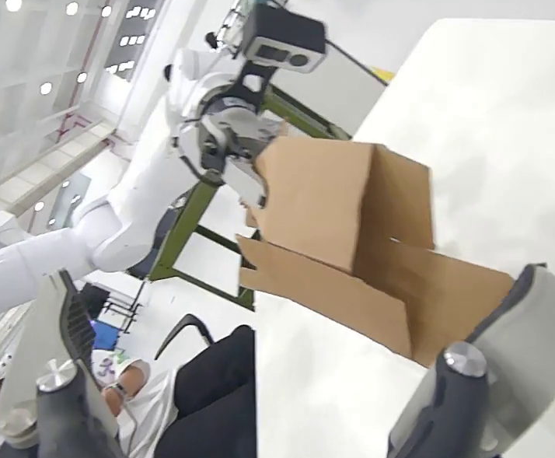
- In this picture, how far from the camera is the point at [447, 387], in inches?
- Somewhere near 3 in.
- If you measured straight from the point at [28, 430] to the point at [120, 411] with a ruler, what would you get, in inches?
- Roughly 41 in.
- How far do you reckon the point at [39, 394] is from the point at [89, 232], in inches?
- 22 in or so.
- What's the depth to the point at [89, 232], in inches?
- The point at [89, 232] sits about 22 in away.
